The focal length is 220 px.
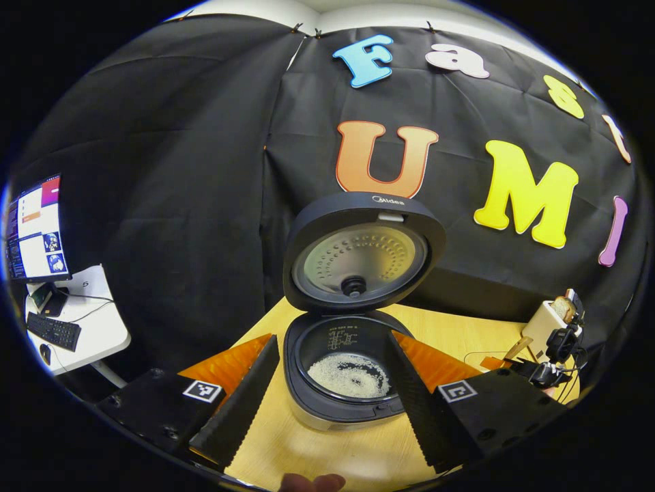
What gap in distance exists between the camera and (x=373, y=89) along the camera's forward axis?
522 millimetres

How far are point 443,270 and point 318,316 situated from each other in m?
0.40

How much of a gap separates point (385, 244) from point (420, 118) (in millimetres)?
521

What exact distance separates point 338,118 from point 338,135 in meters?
0.08

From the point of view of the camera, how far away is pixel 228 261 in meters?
0.74

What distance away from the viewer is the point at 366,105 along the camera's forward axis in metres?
0.55

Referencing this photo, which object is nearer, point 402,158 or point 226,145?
point 402,158

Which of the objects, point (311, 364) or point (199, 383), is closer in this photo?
point (199, 383)

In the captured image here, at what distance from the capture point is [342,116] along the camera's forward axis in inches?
23.25

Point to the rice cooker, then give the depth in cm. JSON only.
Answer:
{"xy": [340, 372], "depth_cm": 31.6}

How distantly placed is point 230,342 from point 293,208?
731mm

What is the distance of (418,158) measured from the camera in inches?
20.45

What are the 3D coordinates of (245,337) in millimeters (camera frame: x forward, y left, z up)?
(424, 189, -235)

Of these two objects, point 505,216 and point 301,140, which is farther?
point 301,140

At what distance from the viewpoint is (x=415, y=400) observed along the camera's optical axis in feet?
0.24

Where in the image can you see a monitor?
(34, 229)

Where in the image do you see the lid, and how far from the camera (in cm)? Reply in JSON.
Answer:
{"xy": [364, 251], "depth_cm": 26.6}

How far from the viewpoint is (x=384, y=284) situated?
326mm

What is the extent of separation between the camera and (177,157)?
511mm

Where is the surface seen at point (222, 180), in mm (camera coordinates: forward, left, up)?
(636, 357, 249)
